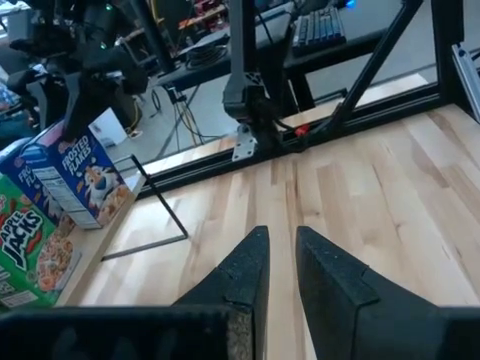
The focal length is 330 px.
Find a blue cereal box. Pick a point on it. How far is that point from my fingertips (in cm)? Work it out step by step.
Where the fingertips would meet: at (282, 239), depth ≈ 11.0 cm
Blue cereal box: at (73, 168), depth ≈ 38.7 cm
Forward = object depth - fingertip depth = 38.7 - 11.0 = 27.7 cm
Right of the fingertips ≈ -22.6 cm
Down from the fingertips ≈ -3.7 cm
Straight-line distance = sqrt(forward^2 + right^2 + down^2) = sqrt(27.7^2 + (-22.6)^2 + (-3.7)^2) = 35.9 cm
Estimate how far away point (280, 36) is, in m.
1.031
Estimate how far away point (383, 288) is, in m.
0.065
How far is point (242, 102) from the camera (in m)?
0.610
